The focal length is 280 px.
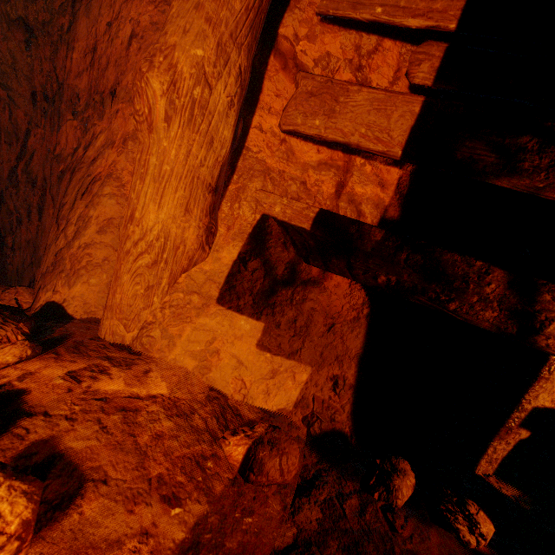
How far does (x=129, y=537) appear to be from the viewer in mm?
654

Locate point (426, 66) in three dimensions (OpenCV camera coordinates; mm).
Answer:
(578, -820, 1078)

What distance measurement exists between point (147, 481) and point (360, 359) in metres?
1.03

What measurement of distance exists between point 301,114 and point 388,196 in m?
0.56

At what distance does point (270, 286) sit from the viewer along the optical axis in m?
1.23

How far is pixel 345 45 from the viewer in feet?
4.16

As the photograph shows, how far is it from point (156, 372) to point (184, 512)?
0.46 meters

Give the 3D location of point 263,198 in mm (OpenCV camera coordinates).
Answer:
(-66, -367, 1282)

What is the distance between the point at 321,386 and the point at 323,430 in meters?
0.22

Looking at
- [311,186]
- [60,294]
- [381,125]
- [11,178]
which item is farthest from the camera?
[11,178]

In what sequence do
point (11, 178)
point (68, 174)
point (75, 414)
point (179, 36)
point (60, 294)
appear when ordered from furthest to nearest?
point (11, 178) → point (68, 174) → point (60, 294) → point (179, 36) → point (75, 414)

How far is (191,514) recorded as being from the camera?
736 mm

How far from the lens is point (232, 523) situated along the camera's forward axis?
0.81m

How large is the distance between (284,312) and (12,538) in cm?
96

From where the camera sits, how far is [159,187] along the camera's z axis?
42.0 inches

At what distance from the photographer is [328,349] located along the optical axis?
53.6 inches

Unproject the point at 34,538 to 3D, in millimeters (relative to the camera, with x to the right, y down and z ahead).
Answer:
(-516, 553, 588)

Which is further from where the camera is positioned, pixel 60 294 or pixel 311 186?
pixel 60 294

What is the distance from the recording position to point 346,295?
1359 millimetres

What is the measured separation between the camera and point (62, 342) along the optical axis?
1.10 meters

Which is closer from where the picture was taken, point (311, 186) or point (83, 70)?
point (311, 186)

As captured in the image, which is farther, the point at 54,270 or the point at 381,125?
the point at 54,270

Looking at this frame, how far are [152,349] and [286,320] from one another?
0.58m
